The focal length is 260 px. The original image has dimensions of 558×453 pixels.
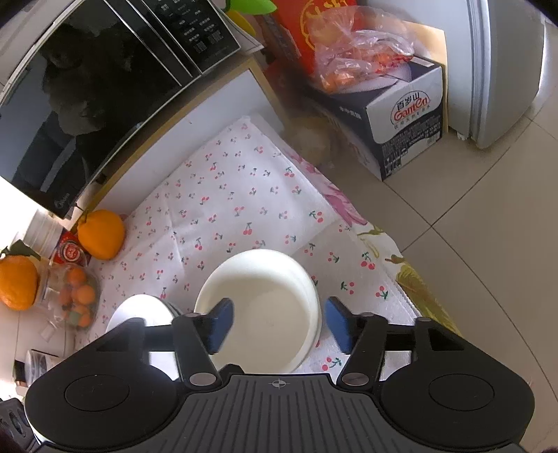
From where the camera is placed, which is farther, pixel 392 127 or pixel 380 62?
pixel 392 127

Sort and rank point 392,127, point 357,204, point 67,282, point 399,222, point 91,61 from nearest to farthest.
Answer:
point 91,61
point 67,282
point 392,127
point 399,222
point 357,204

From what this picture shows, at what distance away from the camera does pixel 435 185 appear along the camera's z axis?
535mm

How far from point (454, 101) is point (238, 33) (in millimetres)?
511

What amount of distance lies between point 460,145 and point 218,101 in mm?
605

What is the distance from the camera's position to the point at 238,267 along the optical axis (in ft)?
0.615

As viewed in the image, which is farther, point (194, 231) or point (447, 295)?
point (447, 295)

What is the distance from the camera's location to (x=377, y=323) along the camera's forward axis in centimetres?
8.6

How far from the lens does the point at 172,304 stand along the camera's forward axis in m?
0.301

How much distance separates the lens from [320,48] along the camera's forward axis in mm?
445

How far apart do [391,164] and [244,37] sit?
1.404 ft

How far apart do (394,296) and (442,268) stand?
1.150ft

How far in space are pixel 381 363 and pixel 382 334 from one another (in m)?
0.015

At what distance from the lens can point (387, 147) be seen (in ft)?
1.695

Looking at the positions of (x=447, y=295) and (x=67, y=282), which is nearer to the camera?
(x=67, y=282)

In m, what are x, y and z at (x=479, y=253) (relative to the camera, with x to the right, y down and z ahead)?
(0.418, 0.027, 0.431)

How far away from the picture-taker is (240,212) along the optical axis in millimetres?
326

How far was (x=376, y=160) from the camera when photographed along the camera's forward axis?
1.791 ft

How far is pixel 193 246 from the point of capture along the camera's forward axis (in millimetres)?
333

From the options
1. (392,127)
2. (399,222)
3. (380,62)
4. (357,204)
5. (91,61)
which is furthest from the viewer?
(357,204)

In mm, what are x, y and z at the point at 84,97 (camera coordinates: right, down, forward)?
(-286, -210, 258)

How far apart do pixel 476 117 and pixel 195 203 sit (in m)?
0.631

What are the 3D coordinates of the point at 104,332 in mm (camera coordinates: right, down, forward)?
(-289, 151, 339)
